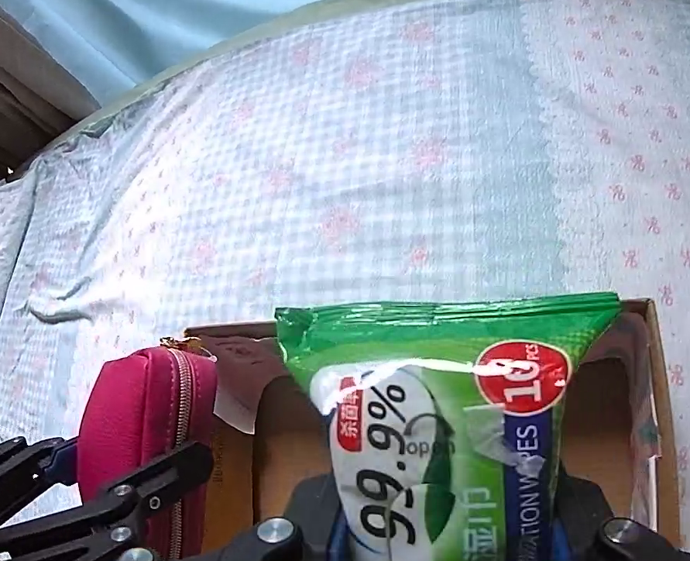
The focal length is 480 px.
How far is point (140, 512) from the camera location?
0.138 meters

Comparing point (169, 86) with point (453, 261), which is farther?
point (169, 86)

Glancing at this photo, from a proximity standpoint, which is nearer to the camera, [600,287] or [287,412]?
[600,287]

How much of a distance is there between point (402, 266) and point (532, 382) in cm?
32.2

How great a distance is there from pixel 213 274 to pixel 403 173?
22.3cm

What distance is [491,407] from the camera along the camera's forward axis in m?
0.078

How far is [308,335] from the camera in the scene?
10.2 cm

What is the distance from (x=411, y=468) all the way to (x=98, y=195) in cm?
77.7

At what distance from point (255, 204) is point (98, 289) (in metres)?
0.277

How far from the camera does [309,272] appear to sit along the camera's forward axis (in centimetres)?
43.7

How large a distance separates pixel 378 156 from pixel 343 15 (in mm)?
291

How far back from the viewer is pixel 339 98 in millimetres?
523

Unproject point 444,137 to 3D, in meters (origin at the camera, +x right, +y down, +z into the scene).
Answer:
(0.091, -0.138, 0.433)

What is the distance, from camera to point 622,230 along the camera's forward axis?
1.060 feet

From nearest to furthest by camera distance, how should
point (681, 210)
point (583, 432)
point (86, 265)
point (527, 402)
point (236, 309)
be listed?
point (527, 402)
point (583, 432)
point (681, 210)
point (236, 309)
point (86, 265)

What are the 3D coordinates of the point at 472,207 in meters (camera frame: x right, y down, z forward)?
(0.107, -0.063, 0.389)

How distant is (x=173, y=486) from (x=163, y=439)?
0.071 ft

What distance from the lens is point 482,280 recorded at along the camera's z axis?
360mm

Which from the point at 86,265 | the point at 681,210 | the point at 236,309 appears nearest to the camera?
the point at 681,210

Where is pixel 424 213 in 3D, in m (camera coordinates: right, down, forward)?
(0.068, -0.059, 0.407)

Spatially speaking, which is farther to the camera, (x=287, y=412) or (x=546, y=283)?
(x=287, y=412)

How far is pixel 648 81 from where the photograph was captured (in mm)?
360

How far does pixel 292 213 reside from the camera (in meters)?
0.478
